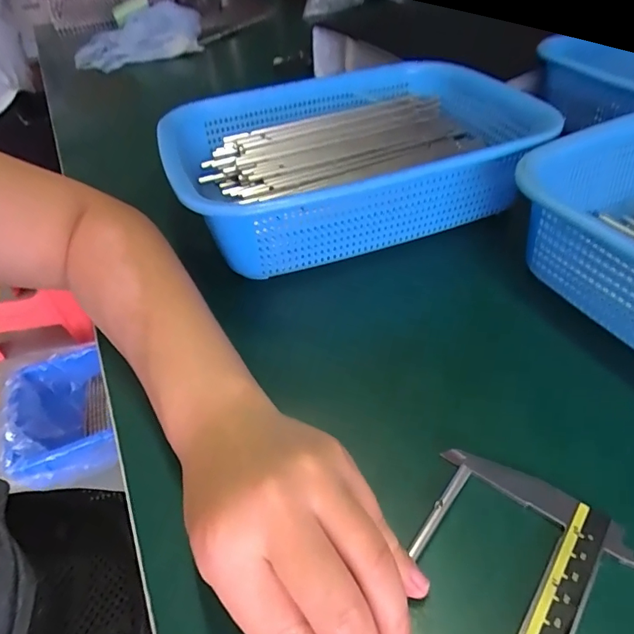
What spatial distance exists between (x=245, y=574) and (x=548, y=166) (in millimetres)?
308

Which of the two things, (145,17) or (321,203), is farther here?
(145,17)

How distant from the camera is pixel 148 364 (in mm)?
234

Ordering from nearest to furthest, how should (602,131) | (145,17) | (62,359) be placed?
1. (602,131)
2. (145,17)
3. (62,359)

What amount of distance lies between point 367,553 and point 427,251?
0.26 m

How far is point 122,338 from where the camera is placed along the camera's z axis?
253 mm

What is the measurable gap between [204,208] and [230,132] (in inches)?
6.39

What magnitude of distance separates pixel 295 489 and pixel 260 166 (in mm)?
296

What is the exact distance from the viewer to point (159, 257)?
0.909 feet

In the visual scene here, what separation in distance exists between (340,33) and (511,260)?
31.8 centimetres

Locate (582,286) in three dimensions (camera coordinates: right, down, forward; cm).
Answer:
(16.4, -1.9, 28.2)

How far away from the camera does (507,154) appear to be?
0.31 metres

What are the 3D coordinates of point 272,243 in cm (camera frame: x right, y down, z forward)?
(-3.0, -4.9, 30.7)

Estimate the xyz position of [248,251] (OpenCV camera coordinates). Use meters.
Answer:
(-0.046, -0.044, 0.308)

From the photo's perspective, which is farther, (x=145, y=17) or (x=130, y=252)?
(x=145, y=17)

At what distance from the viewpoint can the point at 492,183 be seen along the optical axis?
1.097ft

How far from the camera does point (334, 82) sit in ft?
1.44

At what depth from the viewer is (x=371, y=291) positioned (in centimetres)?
35.4

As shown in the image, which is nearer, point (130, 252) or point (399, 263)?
point (130, 252)

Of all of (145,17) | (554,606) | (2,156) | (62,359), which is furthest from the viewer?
(62,359)

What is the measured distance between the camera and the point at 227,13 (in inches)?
32.85

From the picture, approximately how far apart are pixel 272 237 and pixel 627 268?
0.669 feet

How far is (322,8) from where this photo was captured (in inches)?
26.51
